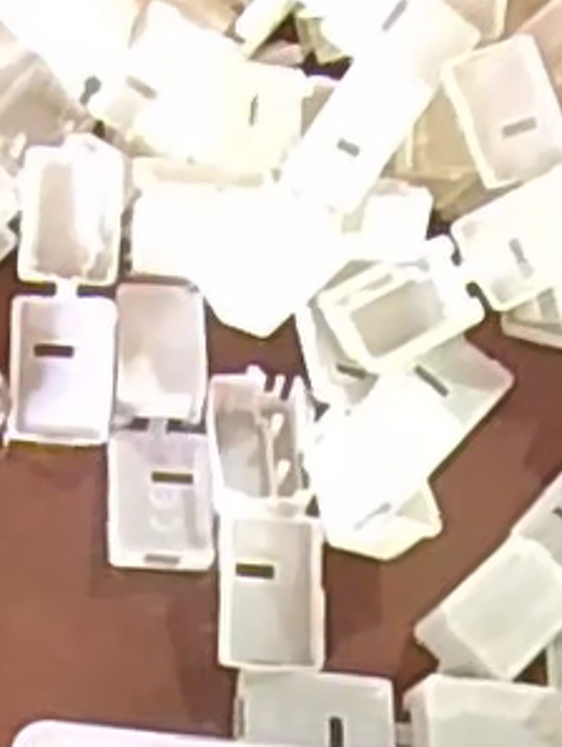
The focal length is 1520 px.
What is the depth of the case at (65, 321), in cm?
29.1
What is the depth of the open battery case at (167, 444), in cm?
28.6
